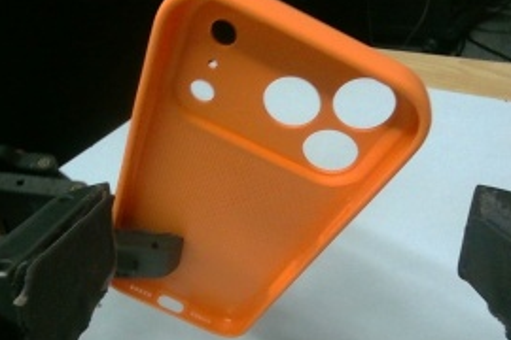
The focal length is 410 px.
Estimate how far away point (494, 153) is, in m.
0.33
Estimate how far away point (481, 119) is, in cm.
36.0
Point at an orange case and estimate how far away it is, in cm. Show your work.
Position in the image: (233, 182)
Edge pixels: (134, 113), (347, 220)
Apparent span = √((347 − 134)² + (220 − 113)²) = 238 px
Physical span ≈ 7.6 cm
Distance = focal length × physical span / apparent span = 410 × 7.6 / 238 = 13.1 cm
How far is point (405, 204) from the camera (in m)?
0.32
